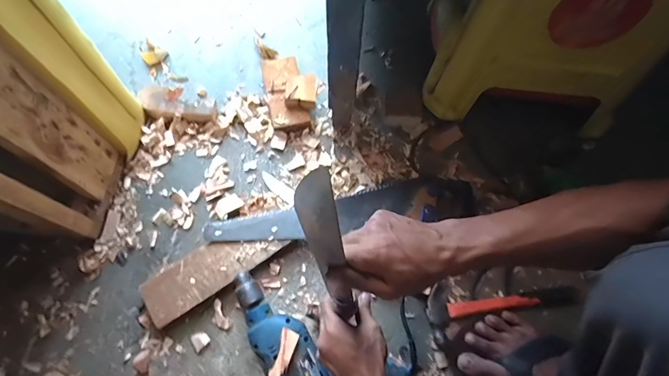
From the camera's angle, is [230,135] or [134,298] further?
[230,135]

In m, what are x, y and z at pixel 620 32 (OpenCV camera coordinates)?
(0.438, -0.239, 0.567)

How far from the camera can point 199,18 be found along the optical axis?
2.850 feet

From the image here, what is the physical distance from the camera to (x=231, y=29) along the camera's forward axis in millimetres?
841

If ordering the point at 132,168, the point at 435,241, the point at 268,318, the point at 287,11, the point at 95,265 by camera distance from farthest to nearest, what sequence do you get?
1. the point at 287,11
2. the point at 132,168
3. the point at 95,265
4. the point at 268,318
5. the point at 435,241

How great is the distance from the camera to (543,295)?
0.625 meters

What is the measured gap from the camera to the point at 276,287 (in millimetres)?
622

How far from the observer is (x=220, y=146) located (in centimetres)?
72.1

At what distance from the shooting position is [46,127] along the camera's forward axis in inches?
19.55

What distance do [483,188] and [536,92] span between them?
19.1 cm

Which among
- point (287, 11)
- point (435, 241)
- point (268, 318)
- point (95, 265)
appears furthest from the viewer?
point (287, 11)

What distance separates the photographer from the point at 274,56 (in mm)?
809

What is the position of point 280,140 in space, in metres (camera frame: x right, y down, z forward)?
(-0.112, -0.098, 0.723)

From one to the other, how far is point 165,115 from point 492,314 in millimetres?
716

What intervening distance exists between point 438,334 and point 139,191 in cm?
60.6

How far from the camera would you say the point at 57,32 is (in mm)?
492

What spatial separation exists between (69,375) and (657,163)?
1.275m

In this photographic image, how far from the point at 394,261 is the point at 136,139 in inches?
23.92

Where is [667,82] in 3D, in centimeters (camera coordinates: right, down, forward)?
(63.7, -20.4, 71.6)

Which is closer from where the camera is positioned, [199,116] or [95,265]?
[95,265]

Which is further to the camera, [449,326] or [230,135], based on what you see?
[230,135]

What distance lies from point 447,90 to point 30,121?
690 mm

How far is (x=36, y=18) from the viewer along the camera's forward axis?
45.5 cm
